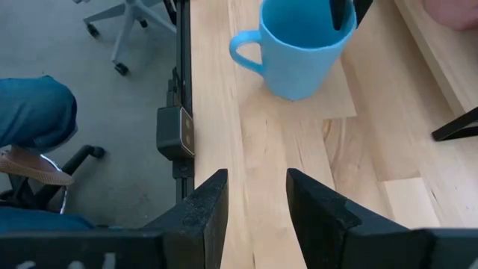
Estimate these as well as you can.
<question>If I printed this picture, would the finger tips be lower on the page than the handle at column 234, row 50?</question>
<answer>Yes</answer>
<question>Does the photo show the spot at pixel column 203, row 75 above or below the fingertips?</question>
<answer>Above</answer>
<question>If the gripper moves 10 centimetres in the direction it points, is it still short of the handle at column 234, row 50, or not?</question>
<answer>Yes</answer>
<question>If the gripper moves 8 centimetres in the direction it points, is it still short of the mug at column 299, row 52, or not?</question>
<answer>Yes</answer>
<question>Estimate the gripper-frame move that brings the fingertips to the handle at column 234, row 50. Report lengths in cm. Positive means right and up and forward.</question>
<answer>(-1.2, 5.1, 15.3)</answer>
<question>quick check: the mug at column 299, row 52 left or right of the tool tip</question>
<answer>right</answer>
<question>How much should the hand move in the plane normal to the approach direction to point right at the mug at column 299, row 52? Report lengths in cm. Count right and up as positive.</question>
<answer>(4.3, 5.0)</answer>
